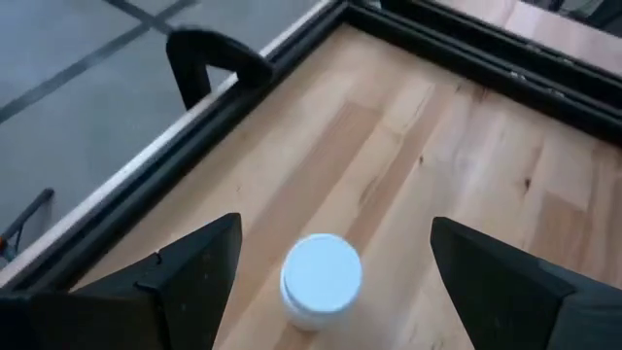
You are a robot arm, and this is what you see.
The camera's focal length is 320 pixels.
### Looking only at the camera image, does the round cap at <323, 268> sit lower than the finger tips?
Yes.

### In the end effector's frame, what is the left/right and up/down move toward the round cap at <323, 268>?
The gripper should go 0.006 metres to the left and 0.032 metres down.

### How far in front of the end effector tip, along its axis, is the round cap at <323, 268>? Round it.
1 inch.

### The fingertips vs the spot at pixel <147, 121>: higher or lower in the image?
The fingertips are lower in the image.

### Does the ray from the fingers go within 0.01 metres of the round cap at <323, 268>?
No.

